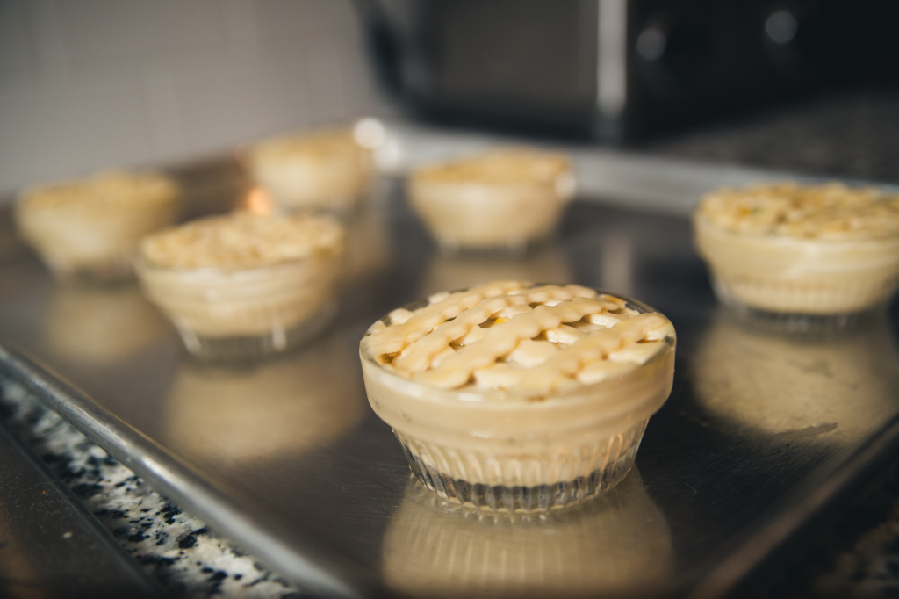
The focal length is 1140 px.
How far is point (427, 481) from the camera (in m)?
0.399
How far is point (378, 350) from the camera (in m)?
0.386
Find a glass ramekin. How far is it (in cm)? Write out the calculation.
Location: (522, 434)
Edge pixels: (399, 439), (643, 428)
Size in pixels = sqrt((643 - 399)**2 + (439 - 428)**2) = 244 px
True size ~ 7.9 cm
Distance from the camera = focal length * true size / size in pixels = 1140 * 7.9 / 244 = 36.9 cm
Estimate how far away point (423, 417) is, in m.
0.364
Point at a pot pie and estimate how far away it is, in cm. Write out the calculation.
Location: (520, 388)
Edge pixels: (369, 394), (671, 386)
Size in pixels = sqrt((671 - 369)**2 + (394 - 386)**2) = 302 px
True size ~ 9.8 cm
Distance from the camera = focal length * true size / size in pixels = 1140 * 9.8 / 302 = 37.0 cm
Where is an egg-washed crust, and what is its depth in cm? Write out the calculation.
Location: (518, 340)
Edge pixels: (362, 345), (672, 335)
Size in pixels = sqrt((672 - 362)**2 + (345 - 335)**2) = 310 px
True size ~ 10.3 cm
Distance from the camera = focal length * true size / size in pixels = 1140 * 10.3 / 310 = 37.9 cm
